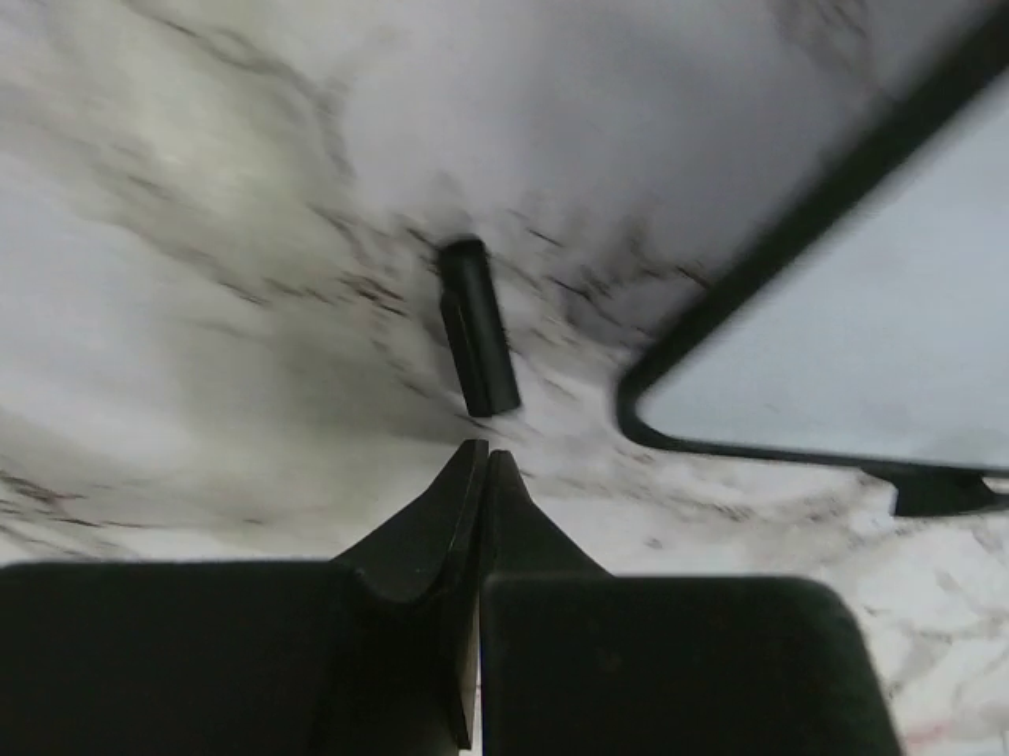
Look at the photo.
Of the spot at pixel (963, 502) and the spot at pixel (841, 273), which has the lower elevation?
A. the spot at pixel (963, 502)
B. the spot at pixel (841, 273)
A. the spot at pixel (963, 502)

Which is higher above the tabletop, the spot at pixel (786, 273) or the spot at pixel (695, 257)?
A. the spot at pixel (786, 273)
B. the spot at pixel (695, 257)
A. the spot at pixel (786, 273)

